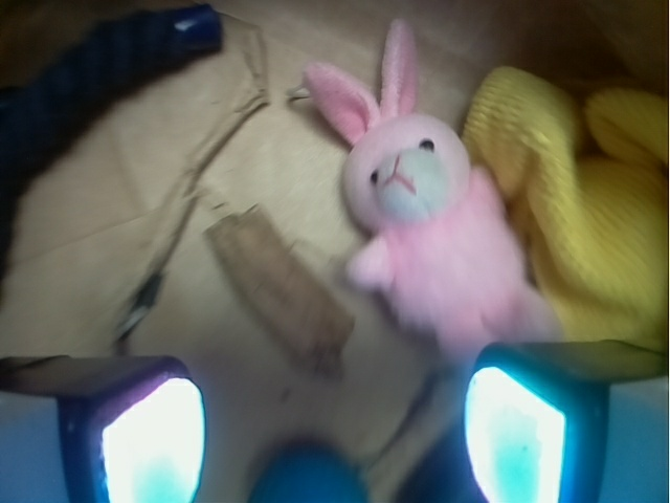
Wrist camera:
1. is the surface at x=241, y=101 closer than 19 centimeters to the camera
Yes
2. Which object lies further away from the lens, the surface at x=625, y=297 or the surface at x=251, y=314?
I'd go with the surface at x=251, y=314.
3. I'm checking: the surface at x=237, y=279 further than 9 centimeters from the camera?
Yes
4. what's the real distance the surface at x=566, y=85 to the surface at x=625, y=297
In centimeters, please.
Somewhere around 6.6 centimeters.
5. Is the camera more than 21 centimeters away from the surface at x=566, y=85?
No
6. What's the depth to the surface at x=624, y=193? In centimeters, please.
8.1 centimeters or so.
